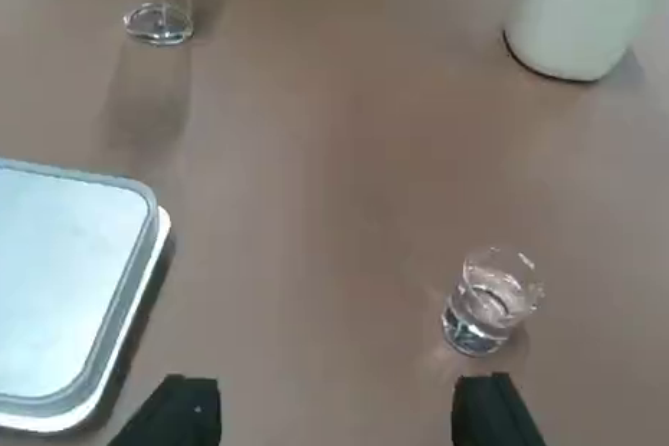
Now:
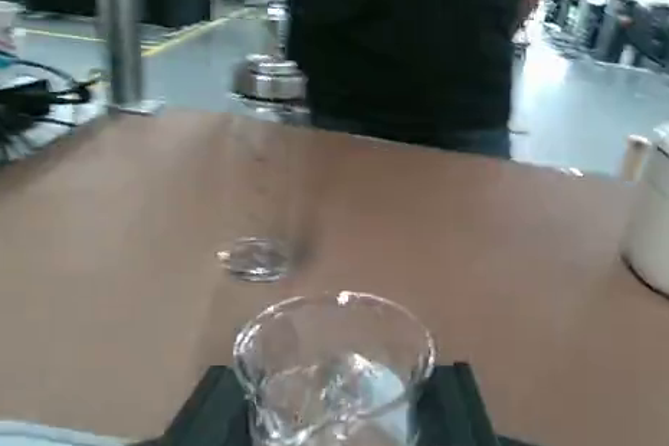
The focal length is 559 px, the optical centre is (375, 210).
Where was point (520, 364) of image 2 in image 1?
[383, 121]
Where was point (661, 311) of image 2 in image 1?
[519, 82]
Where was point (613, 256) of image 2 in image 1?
[495, 32]
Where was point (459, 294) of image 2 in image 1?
[344, 61]
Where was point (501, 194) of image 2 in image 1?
out of view
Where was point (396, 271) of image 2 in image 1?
[290, 38]
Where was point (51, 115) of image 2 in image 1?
out of view
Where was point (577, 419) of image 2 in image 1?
[418, 162]
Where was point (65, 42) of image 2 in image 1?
out of view
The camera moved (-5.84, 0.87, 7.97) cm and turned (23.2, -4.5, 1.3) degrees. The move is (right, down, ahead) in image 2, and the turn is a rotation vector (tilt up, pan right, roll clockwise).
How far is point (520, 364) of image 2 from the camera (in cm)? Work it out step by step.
In image 1: (383, 121)
Lens distortion: small
Without the rotation = (383, 121) rotated by (-23.2, 4.5, -1.3) degrees = (429, 350)
Shift in x = 429 - 520 = -91 px
Pixels from centre = 429 - 375 = 54 px
Depth = (focal length * move right - pixels from centre * move ahead) / shift = (559 * (-5.84) - 54 * 7.97) / (-91) = (-3264.56 - 430.38) / (-91) = -3694.94 / (-91) = 40.6 cm
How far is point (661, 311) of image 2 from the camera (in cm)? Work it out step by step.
In image 1: (519, 82)
Lens distortion: small
Without the rotation = (519, 82) rotated by (-23.2, 4.5, -1.3) degrees = (565, 308)
Shift in x = 565 - 661 = -96 px
Pixels from centre = 565 - 375 = 190 px
Depth = (focal length * move right - pixels from centre * move ahead) / shift = (559 * (-5.84) - 190 * 7.97) / (-96) = (-3264.56 - 1514.3) / (-96) = -4778.86 / (-96) = 49.8 cm
